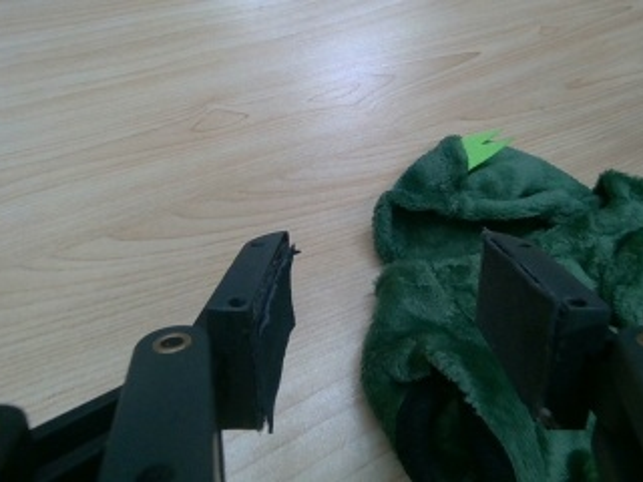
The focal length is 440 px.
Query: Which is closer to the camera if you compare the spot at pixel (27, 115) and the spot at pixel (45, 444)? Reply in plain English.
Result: The closer one is the spot at pixel (45, 444).
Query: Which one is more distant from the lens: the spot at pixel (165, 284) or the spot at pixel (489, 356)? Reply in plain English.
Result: I'd go with the spot at pixel (165, 284).
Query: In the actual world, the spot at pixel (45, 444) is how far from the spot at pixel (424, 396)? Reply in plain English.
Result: Straight line: 4.2 inches.
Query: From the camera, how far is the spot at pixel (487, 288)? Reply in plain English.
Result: I'd estimate 3.6 inches.
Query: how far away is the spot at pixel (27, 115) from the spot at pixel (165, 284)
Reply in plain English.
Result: It's about 5.1 inches.
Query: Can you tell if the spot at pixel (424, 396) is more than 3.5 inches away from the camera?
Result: yes
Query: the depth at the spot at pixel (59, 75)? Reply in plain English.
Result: Approximately 9.8 inches.
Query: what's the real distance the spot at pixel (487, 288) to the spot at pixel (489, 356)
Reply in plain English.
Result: Looks like 2.3 inches.
